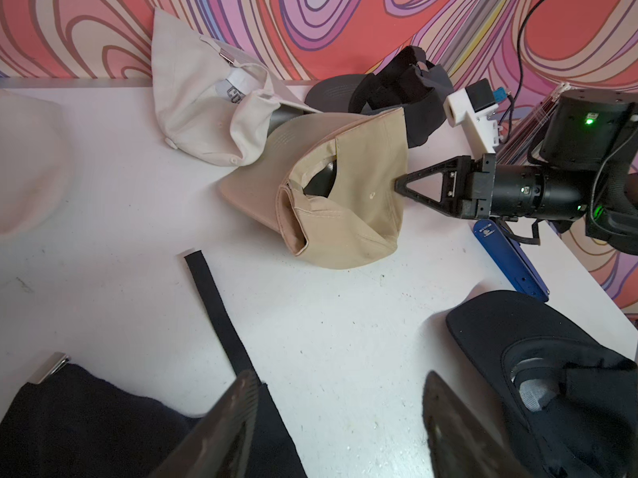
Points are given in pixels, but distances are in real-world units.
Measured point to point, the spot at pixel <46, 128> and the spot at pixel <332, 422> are 35.1 centimetres apart.
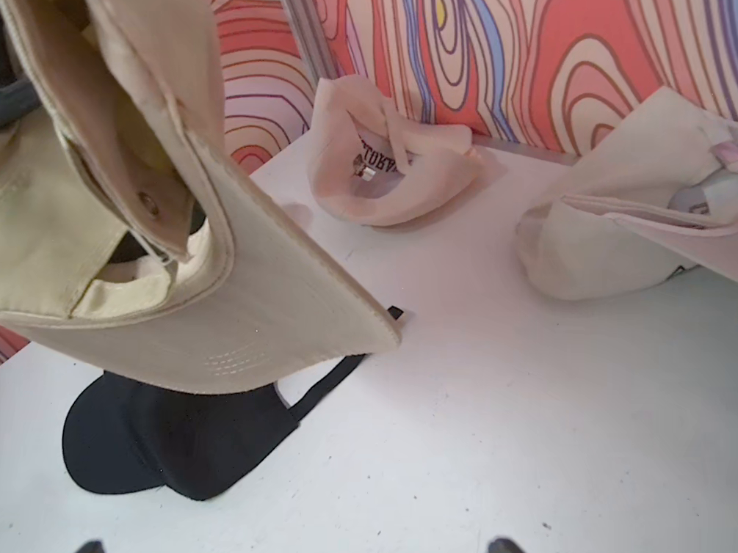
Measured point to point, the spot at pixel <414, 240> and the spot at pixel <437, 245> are 2.7 centimetres apart.
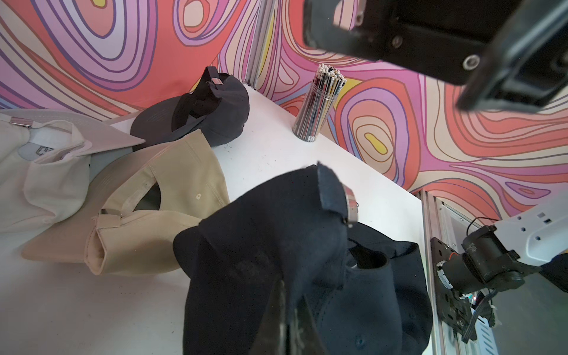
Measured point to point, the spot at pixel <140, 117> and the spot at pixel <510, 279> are 73.1 centimetres apart.
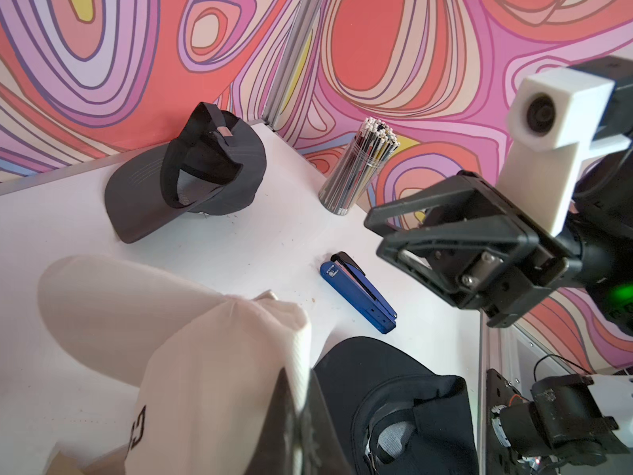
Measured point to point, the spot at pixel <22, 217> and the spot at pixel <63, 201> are 4.8 centimetres apart.
